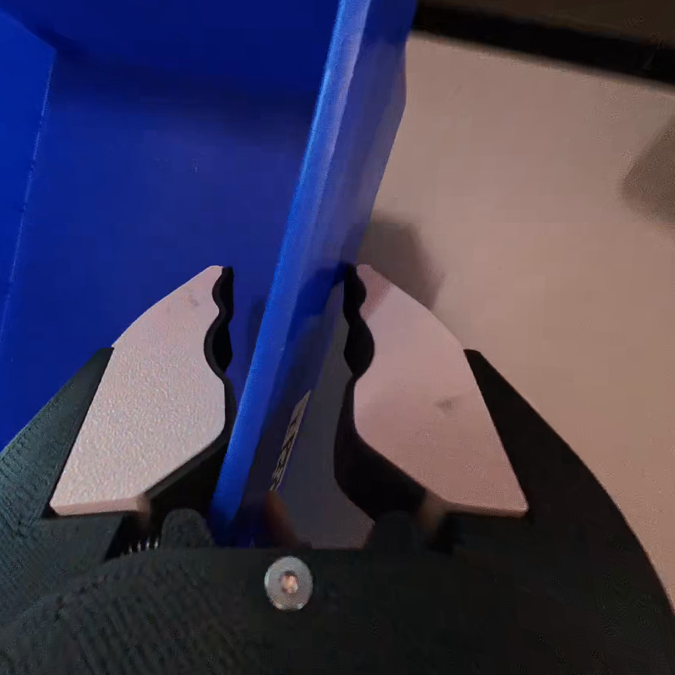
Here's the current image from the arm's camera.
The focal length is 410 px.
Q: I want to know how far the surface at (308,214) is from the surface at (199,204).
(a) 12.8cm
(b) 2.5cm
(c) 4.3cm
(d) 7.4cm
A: (a) 12.8cm
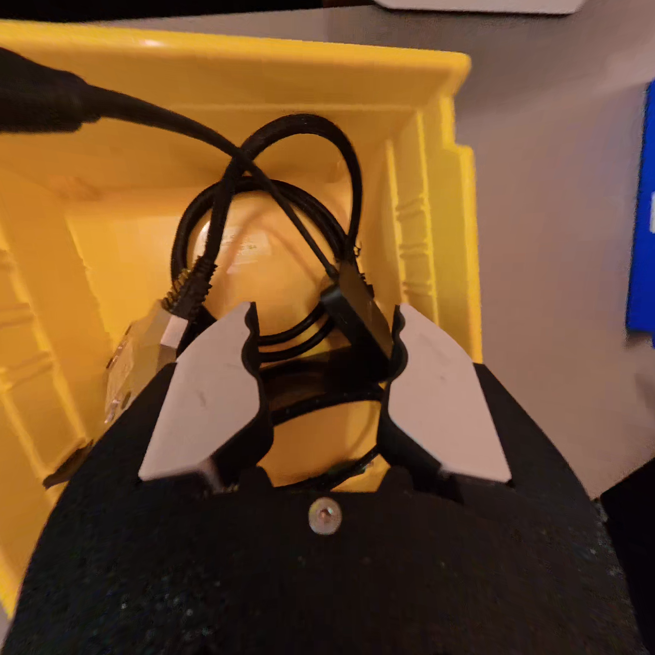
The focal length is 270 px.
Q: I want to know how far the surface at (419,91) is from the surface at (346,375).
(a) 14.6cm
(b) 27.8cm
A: (a) 14.6cm
